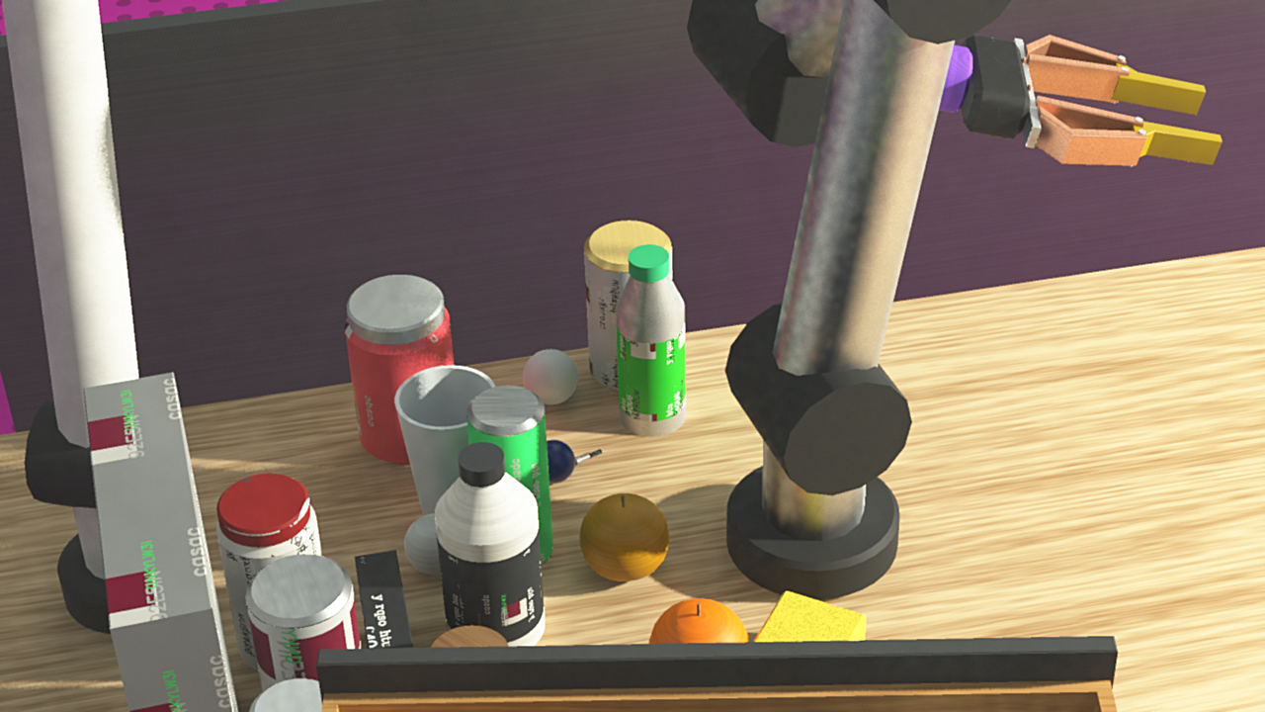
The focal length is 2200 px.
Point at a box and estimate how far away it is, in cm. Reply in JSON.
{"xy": [155, 551], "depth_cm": 118.1}
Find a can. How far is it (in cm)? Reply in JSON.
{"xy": [299, 615], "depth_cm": 135.0}
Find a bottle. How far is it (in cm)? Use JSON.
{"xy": [490, 549], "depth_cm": 142.3}
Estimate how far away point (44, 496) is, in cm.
146.1
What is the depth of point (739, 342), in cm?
149.4
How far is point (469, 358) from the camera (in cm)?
204.0
